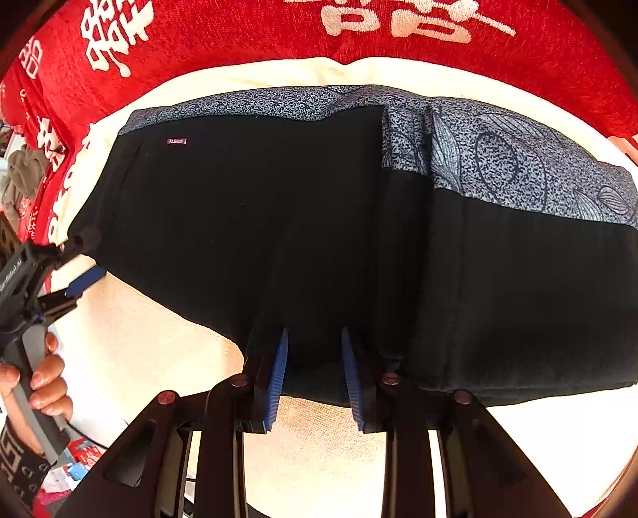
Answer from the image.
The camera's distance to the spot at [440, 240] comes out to 83 millimeters.
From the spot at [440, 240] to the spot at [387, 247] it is 23 millimeters.
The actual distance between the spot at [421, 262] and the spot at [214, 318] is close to 110 millimeters.
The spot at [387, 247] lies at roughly 98 millimeters from the camera.
